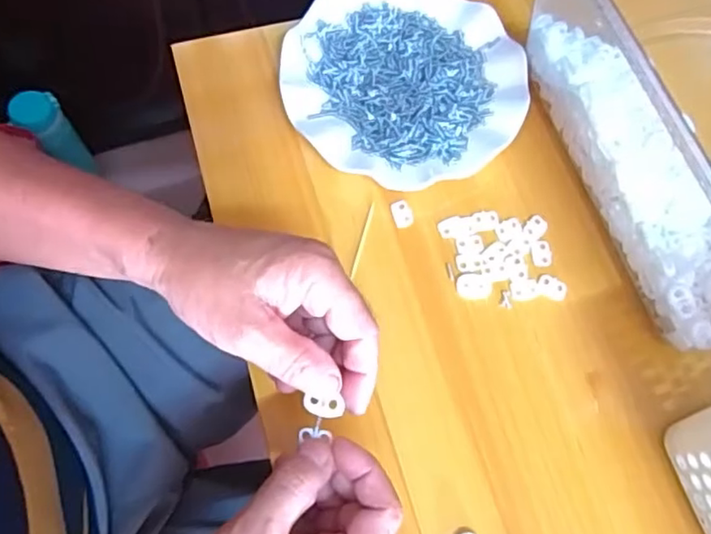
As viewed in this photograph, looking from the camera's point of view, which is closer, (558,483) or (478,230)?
(558,483)

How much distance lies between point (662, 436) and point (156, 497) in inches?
13.51

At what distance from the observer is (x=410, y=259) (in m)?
0.433

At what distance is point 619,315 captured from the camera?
42.2 cm

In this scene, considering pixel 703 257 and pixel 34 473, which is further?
pixel 703 257

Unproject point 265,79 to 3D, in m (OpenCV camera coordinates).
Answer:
(-0.069, -0.143, 0.462)

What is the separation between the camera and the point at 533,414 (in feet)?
1.297

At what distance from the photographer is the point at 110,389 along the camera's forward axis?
455mm

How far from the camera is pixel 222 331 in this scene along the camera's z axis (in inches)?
11.67

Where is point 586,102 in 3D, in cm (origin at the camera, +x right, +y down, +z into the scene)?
(15.3, -10.9, 40.0)

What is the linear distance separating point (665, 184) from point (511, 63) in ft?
0.475

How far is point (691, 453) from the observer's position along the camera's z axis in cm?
35.2

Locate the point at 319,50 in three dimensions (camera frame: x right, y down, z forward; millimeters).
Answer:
(-28, -167, 467)

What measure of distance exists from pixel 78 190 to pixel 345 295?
0.152 metres

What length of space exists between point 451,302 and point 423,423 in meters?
0.084

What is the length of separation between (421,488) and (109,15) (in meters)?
0.606

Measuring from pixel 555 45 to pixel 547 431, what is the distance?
0.265 metres

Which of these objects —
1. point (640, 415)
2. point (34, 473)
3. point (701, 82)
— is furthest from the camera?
point (701, 82)

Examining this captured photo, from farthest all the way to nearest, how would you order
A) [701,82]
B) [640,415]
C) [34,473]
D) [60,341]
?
[701,82] → [60,341] → [640,415] → [34,473]

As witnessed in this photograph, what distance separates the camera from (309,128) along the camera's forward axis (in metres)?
0.441

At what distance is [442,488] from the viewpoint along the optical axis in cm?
37.7

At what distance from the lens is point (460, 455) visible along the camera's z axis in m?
0.384

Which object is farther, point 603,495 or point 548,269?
point 548,269
